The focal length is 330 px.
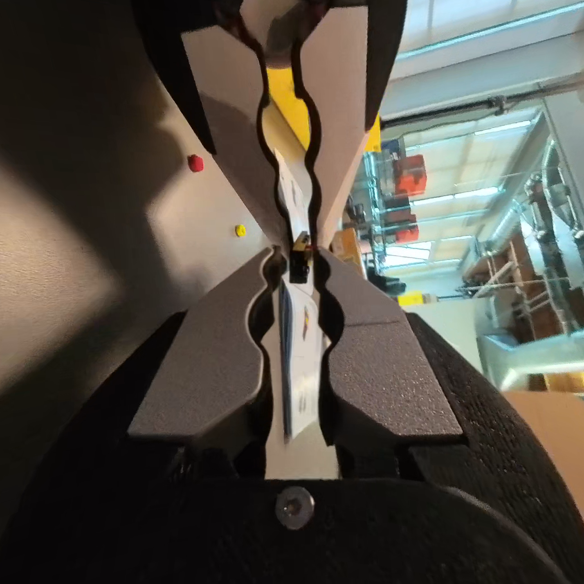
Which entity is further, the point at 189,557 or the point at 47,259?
the point at 47,259

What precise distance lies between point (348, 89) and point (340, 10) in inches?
0.94

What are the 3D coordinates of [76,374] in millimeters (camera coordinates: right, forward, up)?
(-64, 101, -24)

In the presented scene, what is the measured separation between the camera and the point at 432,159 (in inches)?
179.34

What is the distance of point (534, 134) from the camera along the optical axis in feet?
13.077

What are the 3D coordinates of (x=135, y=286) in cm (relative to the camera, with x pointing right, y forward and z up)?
(-5.9, 12.6, 0.3)

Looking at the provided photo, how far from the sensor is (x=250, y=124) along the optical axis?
4.99 inches

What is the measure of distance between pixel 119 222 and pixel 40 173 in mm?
29

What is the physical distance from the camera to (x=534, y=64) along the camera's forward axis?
283.2cm

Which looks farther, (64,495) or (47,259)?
(47,259)

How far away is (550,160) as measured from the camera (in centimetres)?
340.5

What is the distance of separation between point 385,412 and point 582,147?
380.2cm

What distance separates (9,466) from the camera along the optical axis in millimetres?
82

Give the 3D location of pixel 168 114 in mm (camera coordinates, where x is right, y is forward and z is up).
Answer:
(-59, 156, 87)

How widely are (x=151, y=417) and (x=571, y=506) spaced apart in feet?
0.250

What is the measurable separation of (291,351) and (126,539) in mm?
233

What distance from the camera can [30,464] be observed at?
3.42 inches

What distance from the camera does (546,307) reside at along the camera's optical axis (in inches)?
186.95

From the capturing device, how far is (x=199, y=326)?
92 mm

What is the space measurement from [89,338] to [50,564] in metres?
0.068
